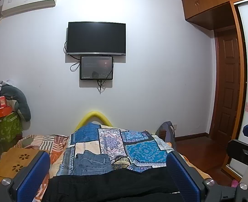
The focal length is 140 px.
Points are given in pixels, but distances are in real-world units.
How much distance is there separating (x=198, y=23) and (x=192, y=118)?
5.567ft

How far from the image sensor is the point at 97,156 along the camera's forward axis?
761 millimetres

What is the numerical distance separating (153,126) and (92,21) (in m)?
1.676

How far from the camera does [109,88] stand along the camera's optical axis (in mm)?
1786

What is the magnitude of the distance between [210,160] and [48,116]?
2321mm

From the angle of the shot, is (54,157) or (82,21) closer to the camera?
(54,157)

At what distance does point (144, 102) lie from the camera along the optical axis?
194.8cm

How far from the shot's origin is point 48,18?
1422 millimetres

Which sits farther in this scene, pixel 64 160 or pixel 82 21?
pixel 82 21

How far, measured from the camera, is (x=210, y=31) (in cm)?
211.3

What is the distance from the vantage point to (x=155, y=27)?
1817 mm

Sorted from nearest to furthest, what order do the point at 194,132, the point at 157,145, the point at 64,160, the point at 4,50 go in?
the point at 64,160 → the point at 157,145 → the point at 4,50 → the point at 194,132

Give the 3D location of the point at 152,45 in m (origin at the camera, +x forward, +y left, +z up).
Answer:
(1.843, -0.414, 0.785)

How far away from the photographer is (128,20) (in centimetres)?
169.8

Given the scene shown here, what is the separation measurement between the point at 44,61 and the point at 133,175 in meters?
1.651

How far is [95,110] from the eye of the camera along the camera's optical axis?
1786 mm

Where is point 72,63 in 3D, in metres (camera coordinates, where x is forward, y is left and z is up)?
(1.616, 0.628, 0.473)
